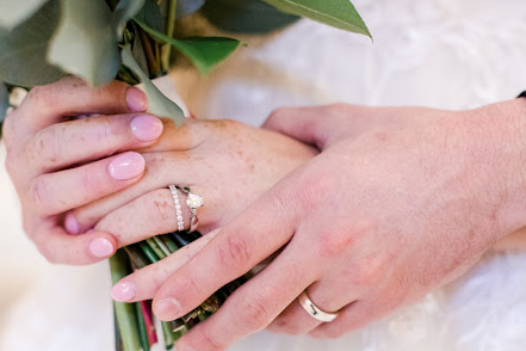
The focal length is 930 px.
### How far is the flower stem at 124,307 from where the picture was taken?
389 millimetres.

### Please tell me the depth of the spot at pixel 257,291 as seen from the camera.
350 millimetres.

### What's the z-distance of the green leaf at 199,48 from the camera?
335 millimetres.

